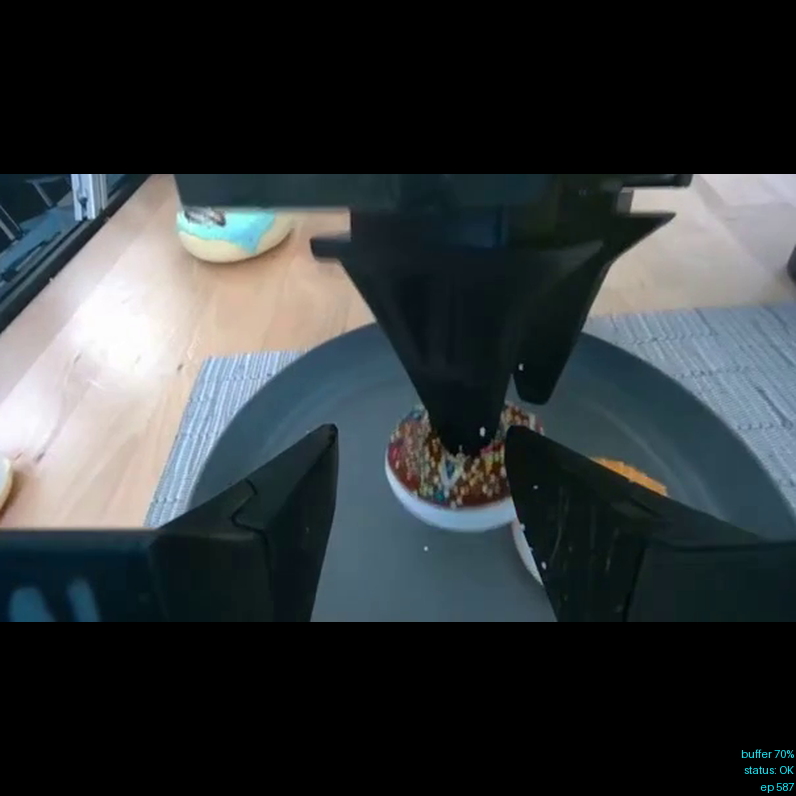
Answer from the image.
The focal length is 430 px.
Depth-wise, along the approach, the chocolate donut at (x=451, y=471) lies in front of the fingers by 0.8 cm.
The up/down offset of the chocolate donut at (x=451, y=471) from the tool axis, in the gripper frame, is 0.8 cm down.
